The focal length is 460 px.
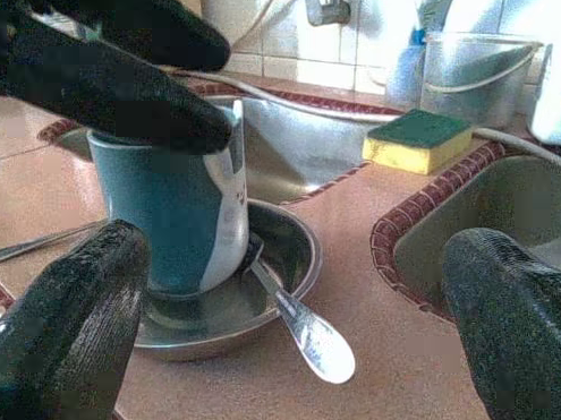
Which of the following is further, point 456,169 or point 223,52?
point 456,169

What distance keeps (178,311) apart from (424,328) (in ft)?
0.42

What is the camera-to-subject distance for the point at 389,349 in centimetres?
22.4

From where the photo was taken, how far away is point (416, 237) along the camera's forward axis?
1.187 feet

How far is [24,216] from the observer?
368 mm

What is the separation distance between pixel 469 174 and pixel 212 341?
1.069 ft

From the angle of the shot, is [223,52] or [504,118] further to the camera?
[504,118]

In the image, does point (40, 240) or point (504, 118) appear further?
point (504, 118)

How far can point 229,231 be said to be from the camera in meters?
0.24

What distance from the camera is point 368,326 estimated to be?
239 mm

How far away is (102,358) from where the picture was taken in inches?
2.76

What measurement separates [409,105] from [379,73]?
0.354ft

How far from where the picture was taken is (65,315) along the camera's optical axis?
0.202 ft

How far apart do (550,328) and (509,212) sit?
46.9 cm

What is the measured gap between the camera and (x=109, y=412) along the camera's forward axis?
0.243ft

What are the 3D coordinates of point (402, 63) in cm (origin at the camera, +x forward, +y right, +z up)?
(57.4, 14.8, 17.8)

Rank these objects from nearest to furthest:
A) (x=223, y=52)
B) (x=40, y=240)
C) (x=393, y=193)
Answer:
(x=223, y=52), (x=40, y=240), (x=393, y=193)

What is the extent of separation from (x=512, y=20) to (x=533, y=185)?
20.1cm

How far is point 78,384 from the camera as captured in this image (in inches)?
2.41

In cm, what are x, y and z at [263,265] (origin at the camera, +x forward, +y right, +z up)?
(26.1, -1.0, -3.2)

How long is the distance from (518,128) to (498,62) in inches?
2.93

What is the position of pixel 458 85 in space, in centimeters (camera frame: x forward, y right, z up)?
(48.8, 18.3, 12.9)

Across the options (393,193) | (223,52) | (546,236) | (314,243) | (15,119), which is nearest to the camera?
(223,52)
